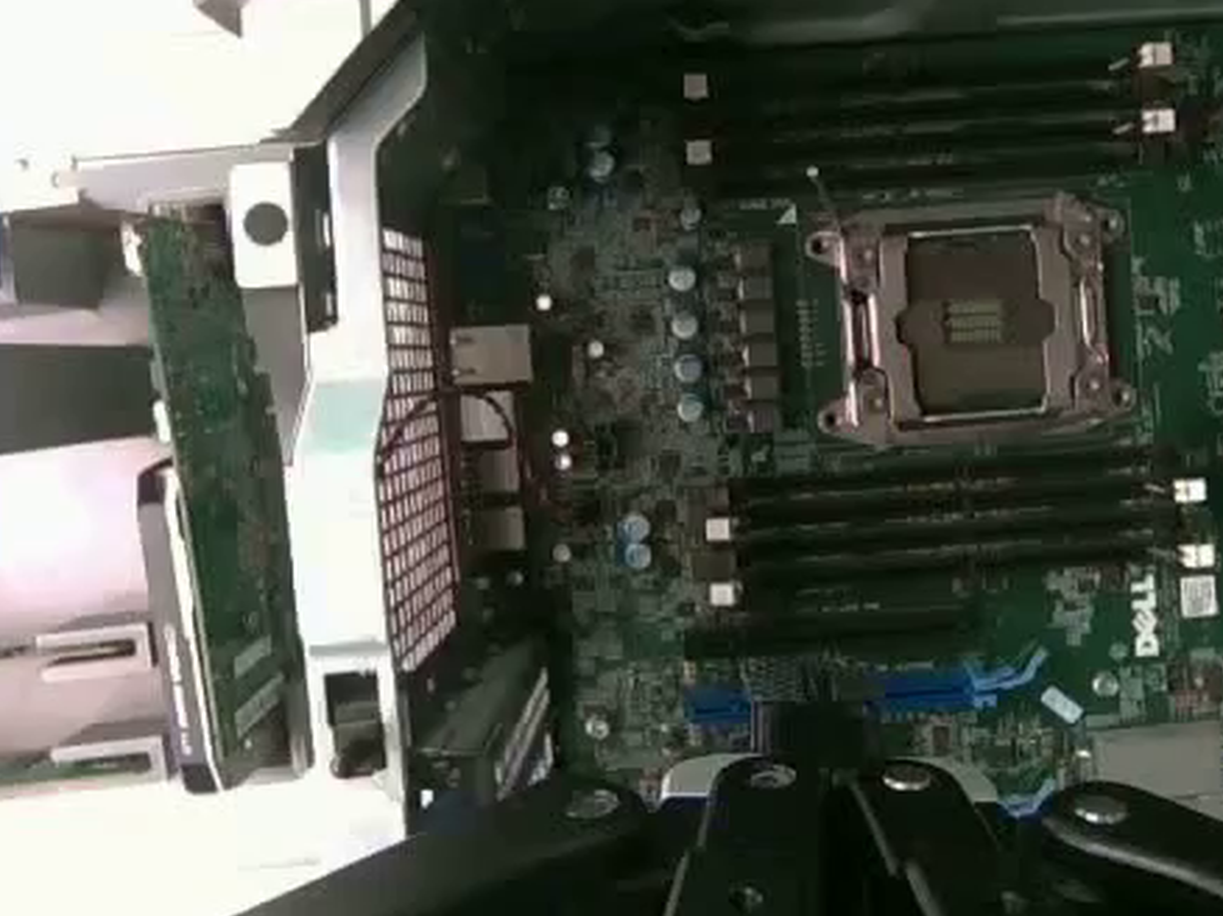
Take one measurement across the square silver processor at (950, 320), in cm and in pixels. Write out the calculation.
Physical size ~ 8.5 cm
Edges: (841, 328), (1103, 311)
Size in the image = sqrt((1103 - 841)**2 + (328 - 311)**2) = 263 px
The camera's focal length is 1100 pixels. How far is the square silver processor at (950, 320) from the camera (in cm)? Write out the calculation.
Depth = focal length * physical size / size in the image = 1100 * 8.5 / 263 = 35.6 cm
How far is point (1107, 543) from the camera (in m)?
0.36
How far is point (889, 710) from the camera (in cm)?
35.7
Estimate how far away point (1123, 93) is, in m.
0.35
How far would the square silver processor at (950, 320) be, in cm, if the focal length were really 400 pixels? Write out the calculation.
Depth = focal length * physical size / size in the image = 400 * 8.5 / 263 = 12.9 cm
